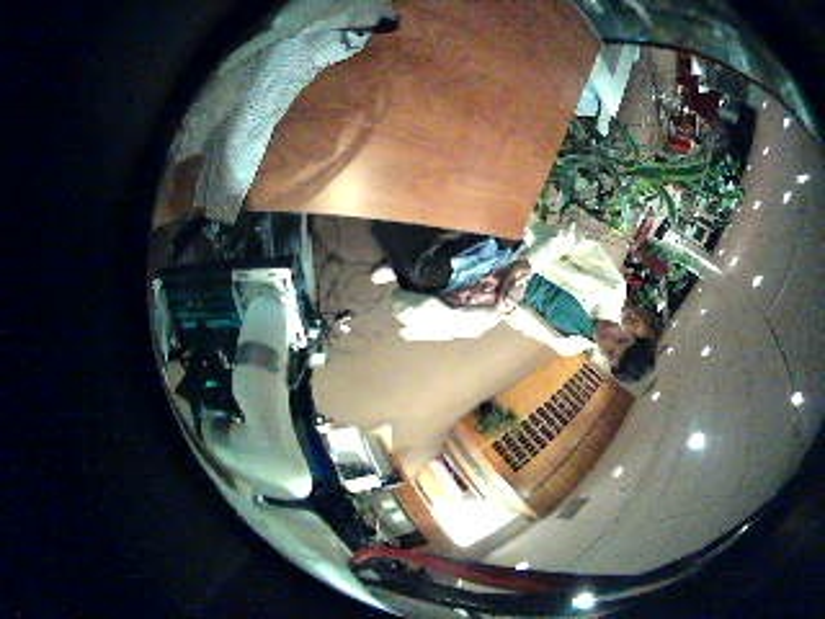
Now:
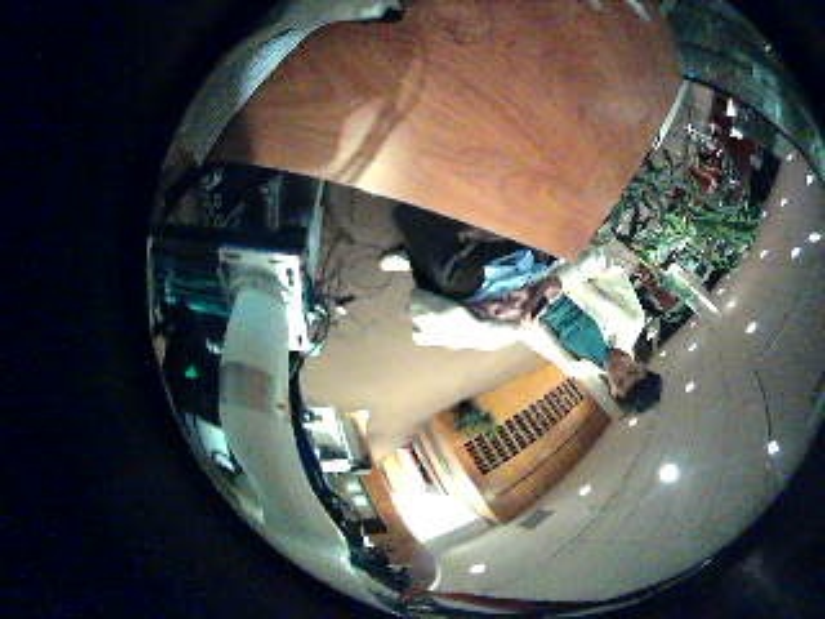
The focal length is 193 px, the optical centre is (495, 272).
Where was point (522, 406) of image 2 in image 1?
[543, 398]
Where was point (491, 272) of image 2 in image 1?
[457, 263]
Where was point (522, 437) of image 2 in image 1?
[548, 429]
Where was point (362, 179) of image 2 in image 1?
[315, 206]
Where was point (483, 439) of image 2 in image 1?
[509, 437]
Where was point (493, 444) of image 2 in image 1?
[520, 440]
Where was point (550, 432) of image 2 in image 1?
[575, 419]
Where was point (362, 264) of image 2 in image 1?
[354, 281]
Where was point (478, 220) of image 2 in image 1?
[402, 217]
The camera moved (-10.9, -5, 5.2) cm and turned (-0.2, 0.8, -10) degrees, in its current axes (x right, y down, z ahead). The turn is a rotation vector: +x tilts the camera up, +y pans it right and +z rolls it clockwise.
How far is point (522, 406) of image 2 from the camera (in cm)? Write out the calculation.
Same point in image 1: (543, 398)
Lens distortion: too large to triangulate
Depth by eye ~ 401.4 cm
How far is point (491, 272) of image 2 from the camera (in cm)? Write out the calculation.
Same point in image 1: (457, 263)
Lens distortion: small
With the camera's turn undone = (457, 263) rotated by (0.2, -0.8, 10) degrees = (456, 256)
Shift in x = 456 - 491 = -35 px
Pixels from centre = 456 - 495 = -39 px
Depth = (focal length * move right - pixels from centre * move ahead) / shift = (193 * (-10.9) - (-39) * 5.2) / (-35) = (-2103.7 - (-202.8)) / (-35) = -1900.9 / (-35) = 54.3 cm
